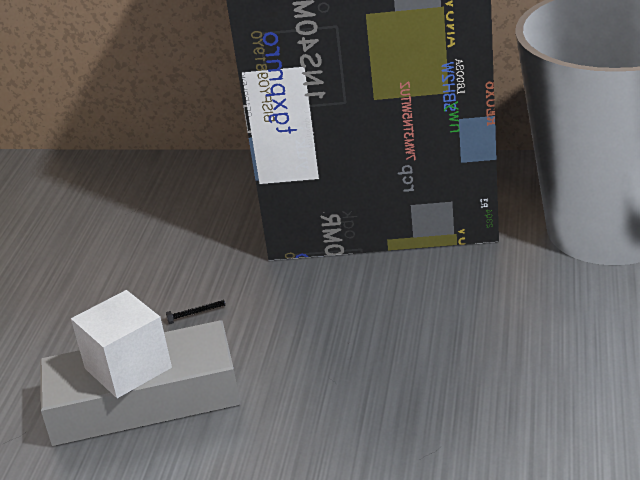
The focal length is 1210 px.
How much distance separates the camera from the bolt at column 193, row 311? No need to be exact. Reply in plain English.
The camera is separated from the bolt at column 193, row 311 by 51 centimetres.

How far is the block at column 148, row 403 from me, looking through this camera? No need to be exact. Reply in plain English.
Relative to the camera, the block at column 148, row 403 sits at a depth of 45 centimetres.

Is the spot at column 87, row 370 more than 100 centimetres from where the picture was taken?
no

What's the distance from my viewpoint to the spot at column 365, row 428? No need to be exact. Reply in plain English.
The camera is separated from the spot at column 365, row 428 by 44 centimetres.

